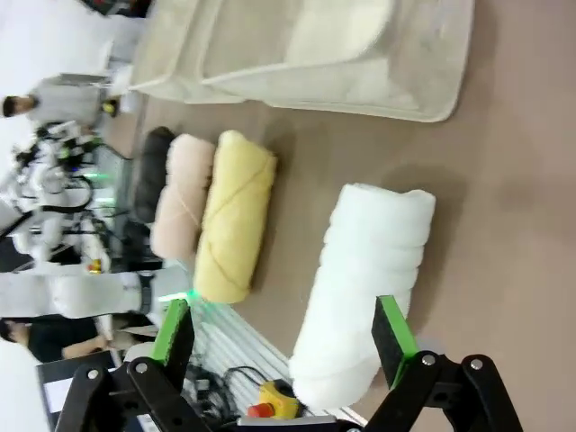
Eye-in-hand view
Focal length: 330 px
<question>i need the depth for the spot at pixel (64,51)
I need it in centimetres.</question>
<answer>The camera is 325.0 centimetres from the spot at pixel (64,51).</answer>
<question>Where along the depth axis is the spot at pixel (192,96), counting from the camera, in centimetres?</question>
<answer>Roughly 51.2 centimetres from the viewpoint.</answer>
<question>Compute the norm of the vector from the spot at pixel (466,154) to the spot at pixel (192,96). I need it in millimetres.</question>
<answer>Just about 439 millimetres.</answer>
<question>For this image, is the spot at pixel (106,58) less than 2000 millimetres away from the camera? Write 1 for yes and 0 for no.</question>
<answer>0</answer>
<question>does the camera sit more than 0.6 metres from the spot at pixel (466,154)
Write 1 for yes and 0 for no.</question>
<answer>0</answer>
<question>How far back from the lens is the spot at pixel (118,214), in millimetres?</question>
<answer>Looks like 1800 millimetres.</answer>
